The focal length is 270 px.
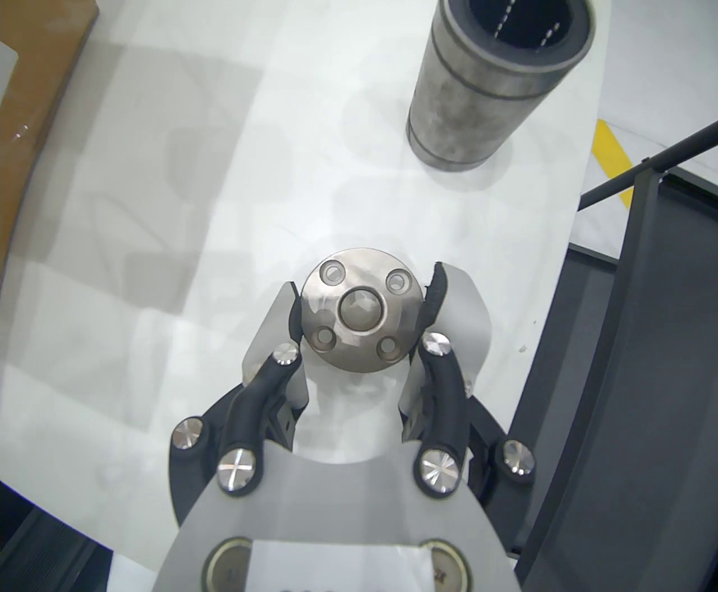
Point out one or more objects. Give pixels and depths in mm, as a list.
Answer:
- upright sleeve (494, 83): 82 mm
- round metal flange (362, 331): 113 mm

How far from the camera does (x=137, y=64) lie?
0.16 metres

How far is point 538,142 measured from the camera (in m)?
0.14

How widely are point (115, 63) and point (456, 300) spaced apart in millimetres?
254

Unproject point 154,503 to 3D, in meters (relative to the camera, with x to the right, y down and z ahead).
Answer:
(-0.122, 0.133, 0.148)

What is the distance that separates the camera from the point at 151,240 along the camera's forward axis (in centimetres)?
15.2

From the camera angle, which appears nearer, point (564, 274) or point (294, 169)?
point (294, 169)

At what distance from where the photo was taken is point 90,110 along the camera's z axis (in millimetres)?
157

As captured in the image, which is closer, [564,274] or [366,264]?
[366,264]

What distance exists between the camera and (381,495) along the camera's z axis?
54mm

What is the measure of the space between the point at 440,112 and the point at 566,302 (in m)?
0.78

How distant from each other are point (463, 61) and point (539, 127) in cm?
9.3

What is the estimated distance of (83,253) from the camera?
155 mm

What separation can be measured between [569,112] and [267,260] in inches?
7.48

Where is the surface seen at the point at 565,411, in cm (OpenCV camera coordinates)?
(54.1, 33.0, 65.3)

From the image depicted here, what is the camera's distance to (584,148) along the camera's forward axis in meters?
0.14

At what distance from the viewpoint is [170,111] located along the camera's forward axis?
0.15 meters

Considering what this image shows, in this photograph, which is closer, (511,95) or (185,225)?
(511,95)
